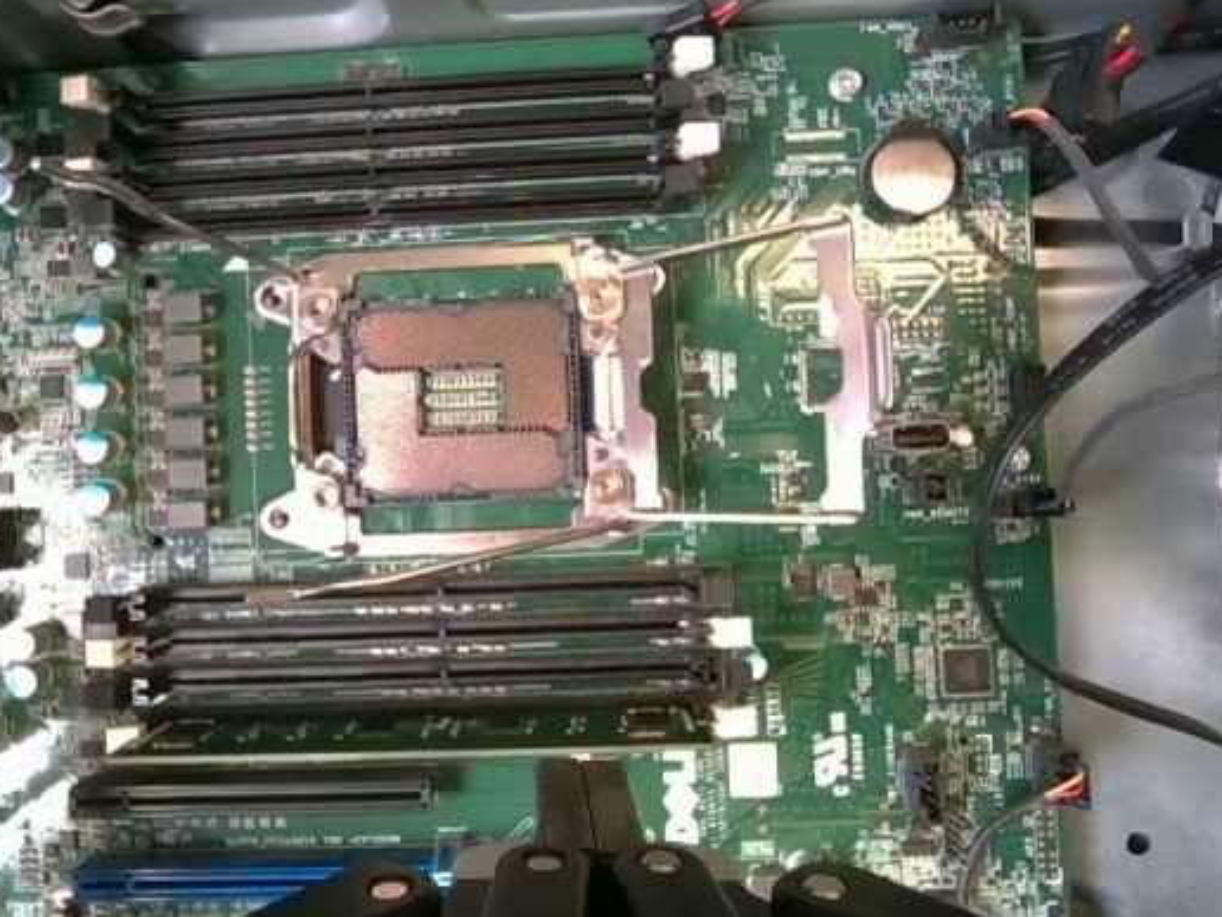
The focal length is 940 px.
> How wide is the square processor socket at 462,406 where the fingers would close on it? Round it.
0.06 meters.
